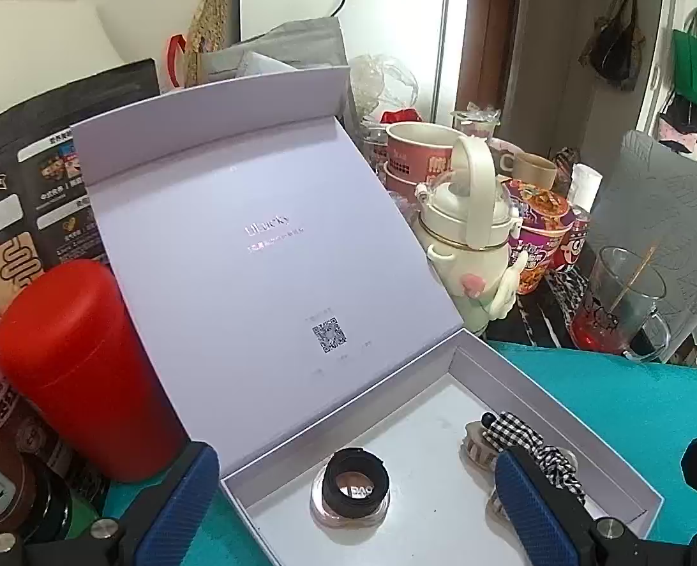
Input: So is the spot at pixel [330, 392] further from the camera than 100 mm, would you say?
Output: Yes.
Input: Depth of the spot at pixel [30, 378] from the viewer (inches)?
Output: That's 6.4 in.
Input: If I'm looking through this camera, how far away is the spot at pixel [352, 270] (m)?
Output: Its depth is about 0.282 m.
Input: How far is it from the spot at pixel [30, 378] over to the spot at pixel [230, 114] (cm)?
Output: Looks like 22.5 cm.
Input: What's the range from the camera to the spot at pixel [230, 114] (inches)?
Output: 10.6 in, roughly.
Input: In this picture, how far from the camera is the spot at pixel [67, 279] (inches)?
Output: Roughly 7.9 in from the viewpoint.
